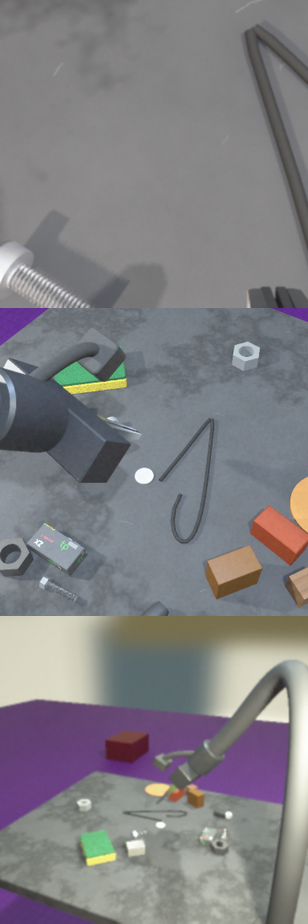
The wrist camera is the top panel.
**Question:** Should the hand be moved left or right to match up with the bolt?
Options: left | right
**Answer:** left

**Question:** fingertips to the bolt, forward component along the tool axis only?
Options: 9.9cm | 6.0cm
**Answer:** 6.0cm

